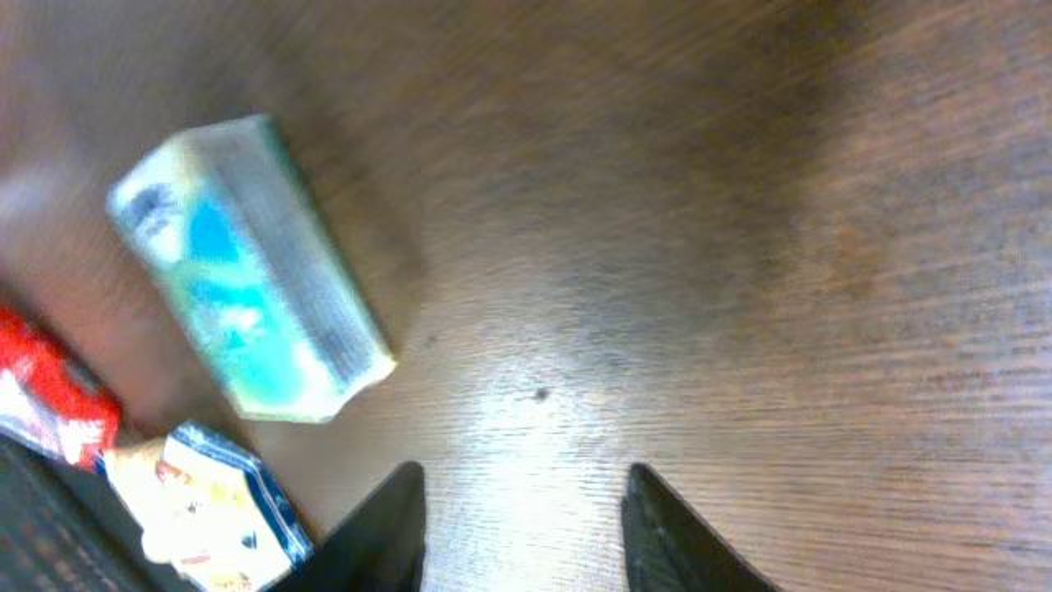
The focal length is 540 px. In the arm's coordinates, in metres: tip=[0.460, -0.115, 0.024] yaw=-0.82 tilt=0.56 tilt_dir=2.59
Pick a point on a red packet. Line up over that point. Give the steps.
Red packet: pixel (59, 413)
Spot straight below the gripper: (597, 383)
Offset right in the image ≈ -0.380 m
Offset up in the image ≈ -0.190 m
Image right, in the arm's axes = (cos(yaw), sin(yaw)) = (cos(-0.82), sin(-0.82)) = (0.682, -0.731)
Image up, in the arm's axes = (-sin(yaw), cos(yaw)) = (0.731, 0.682)
Move = offset right × image right + offset up × image up = -0.380 × (0.682, -0.731) + (-0.190) × (0.731, 0.682) = (-0.398, 0.148) m
Target = tip + move = (0.460, -0.115) + (-0.398, 0.148) = (0.062, 0.033) m
Distance to move = √((-0.398)² + 0.148²) = 0.425 m
Lined up already (within 0.02 m)? 0.425 ≥ 0.02, so no
